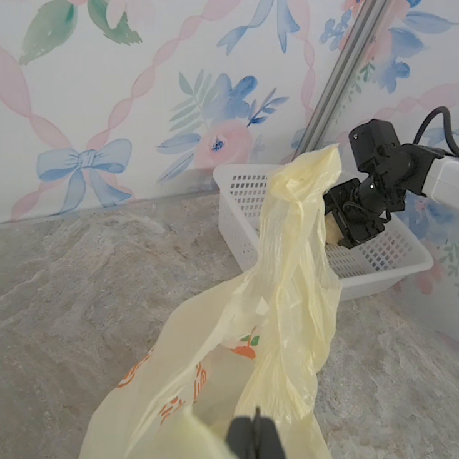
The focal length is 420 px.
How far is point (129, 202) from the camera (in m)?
0.744
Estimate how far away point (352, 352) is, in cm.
64.1
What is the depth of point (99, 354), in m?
0.491
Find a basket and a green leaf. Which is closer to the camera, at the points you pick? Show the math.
Basket: at (393, 249), depth ≈ 78.6 cm
Green leaf: at (51, 28), depth ≈ 50.4 cm
Compare the depths: 50.4 < 78.6
Answer: green leaf
